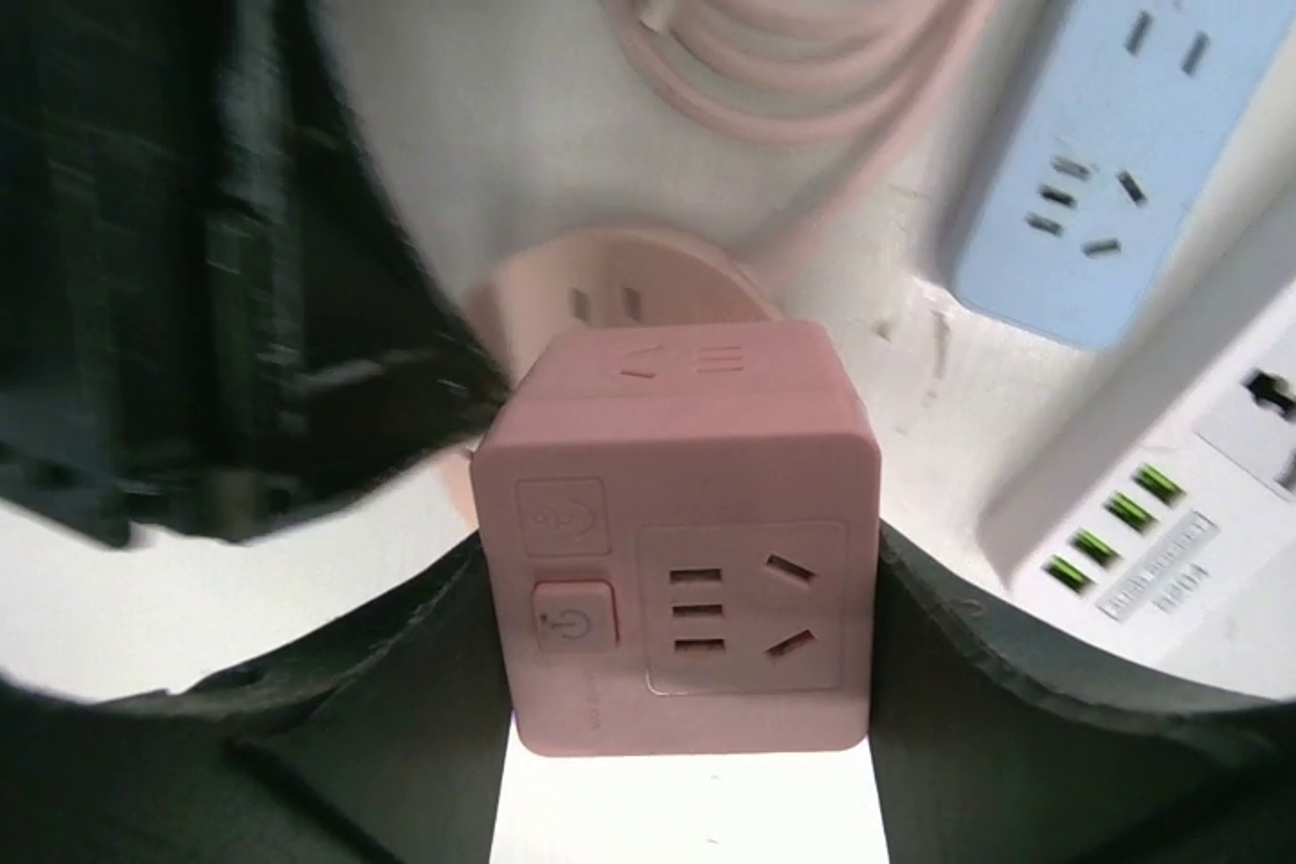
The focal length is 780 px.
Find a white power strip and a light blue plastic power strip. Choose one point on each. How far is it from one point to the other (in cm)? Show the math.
White power strip: pixel (1293, 373), depth ~ 17.7 cm
Light blue plastic power strip: pixel (1133, 89), depth ~ 16.4 cm
Offset across the image ~ 7.4 cm
Depth offset = 17.7 - 16.4 = 1.3 cm
Distance = sqrt(offset across the image**2 + depth offset**2) = sqrt(7.4**2 + 1.3**2) = 7.5 cm
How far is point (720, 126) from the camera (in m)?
0.197
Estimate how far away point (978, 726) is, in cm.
8.2
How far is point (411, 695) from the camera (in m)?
0.083
